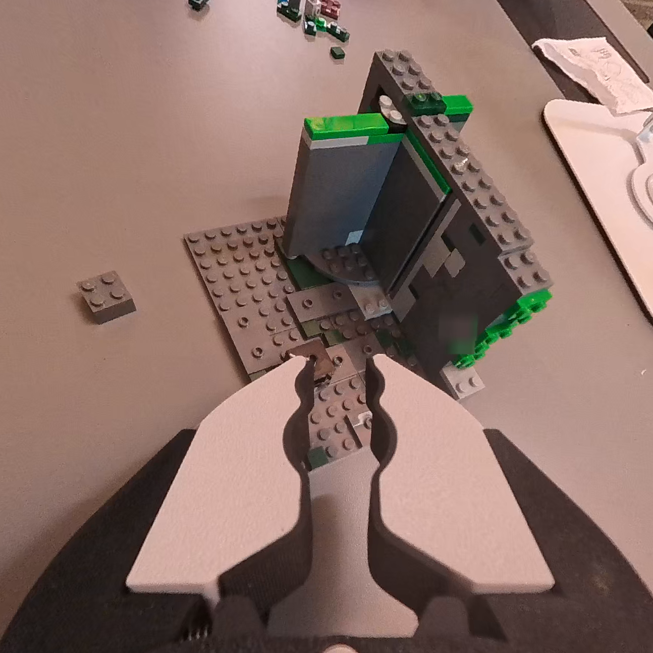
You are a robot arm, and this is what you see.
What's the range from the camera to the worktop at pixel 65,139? 8.8 inches.
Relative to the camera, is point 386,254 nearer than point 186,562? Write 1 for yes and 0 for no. 0
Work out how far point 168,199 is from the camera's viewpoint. 8.7 inches.
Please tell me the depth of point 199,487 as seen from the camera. 3.0 inches.
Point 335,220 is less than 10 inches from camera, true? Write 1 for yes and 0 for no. 1
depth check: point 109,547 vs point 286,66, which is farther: Point 286,66.
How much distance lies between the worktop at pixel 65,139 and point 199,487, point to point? 8.6 inches.
